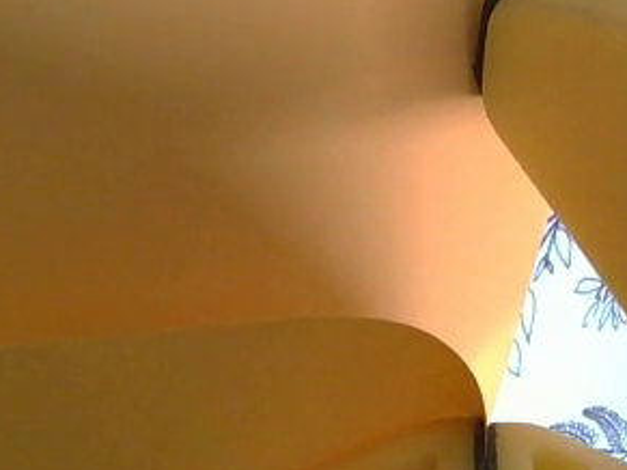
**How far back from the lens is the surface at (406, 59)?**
0.087 meters

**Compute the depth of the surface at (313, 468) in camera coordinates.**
0.085 meters

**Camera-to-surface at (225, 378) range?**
0.082 meters

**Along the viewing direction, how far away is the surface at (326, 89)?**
0.084 meters

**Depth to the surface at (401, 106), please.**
0.089 meters

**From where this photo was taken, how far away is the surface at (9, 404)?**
0.074 meters

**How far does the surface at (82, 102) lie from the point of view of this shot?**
0.073 meters

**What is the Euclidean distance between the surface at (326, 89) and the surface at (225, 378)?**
0.029 meters

